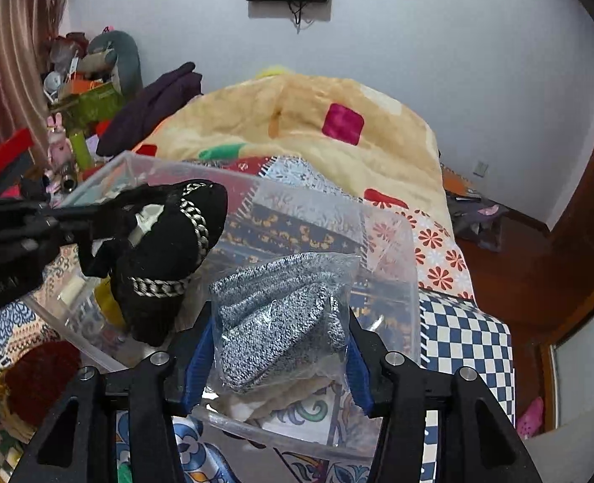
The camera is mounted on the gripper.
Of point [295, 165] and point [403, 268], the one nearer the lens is point [403, 268].
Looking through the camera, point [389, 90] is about 1133 millimeters away.
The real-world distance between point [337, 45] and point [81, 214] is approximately 1372 millimeters.
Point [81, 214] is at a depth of 104 millimeters.
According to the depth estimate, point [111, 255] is 134 millimeters from the camera.
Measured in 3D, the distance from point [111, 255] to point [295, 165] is 300 millimeters.
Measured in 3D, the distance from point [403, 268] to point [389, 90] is 1333 millimeters.
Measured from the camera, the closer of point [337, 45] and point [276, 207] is point [276, 207].
